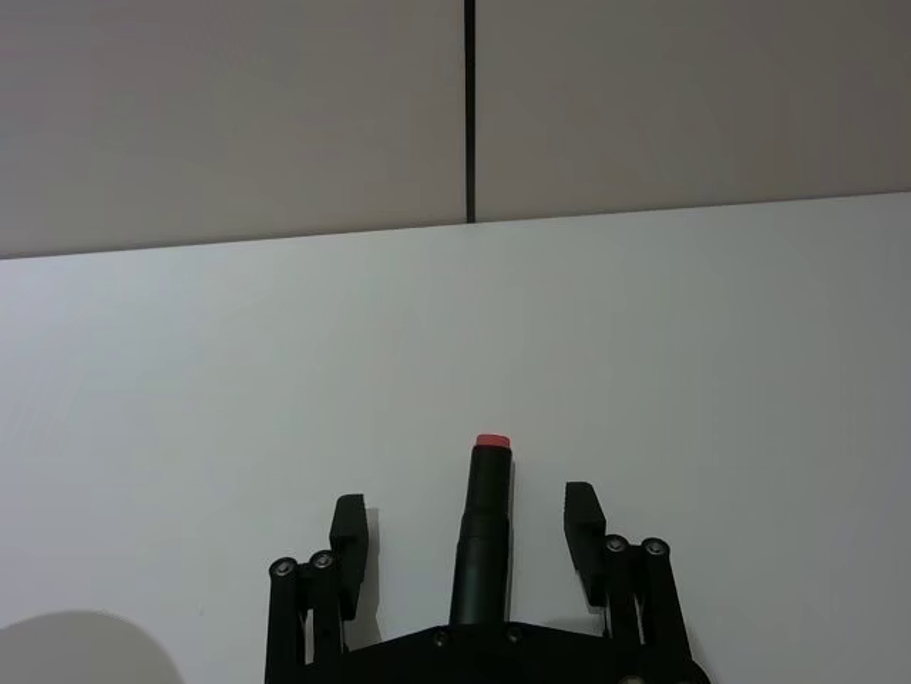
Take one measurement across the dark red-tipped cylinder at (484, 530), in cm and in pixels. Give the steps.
True span: about 1.5 cm
Edge pixels: (462, 528), (510, 533)
Apparent span = sqrt((510 - 462)^2 + (533 - 528)^2) = 48 px
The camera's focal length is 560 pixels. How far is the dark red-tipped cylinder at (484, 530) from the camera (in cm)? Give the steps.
Depth = focal length * true span / apparent span = 560 * 1.5 / 48 = 17.5 cm
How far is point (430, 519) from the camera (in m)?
0.190
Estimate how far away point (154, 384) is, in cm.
23.0
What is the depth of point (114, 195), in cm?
25.9
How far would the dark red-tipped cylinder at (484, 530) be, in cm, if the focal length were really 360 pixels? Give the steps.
Depth = focal length * true span / apparent span = 360 * 1.5 / 48 = 11.2 cm
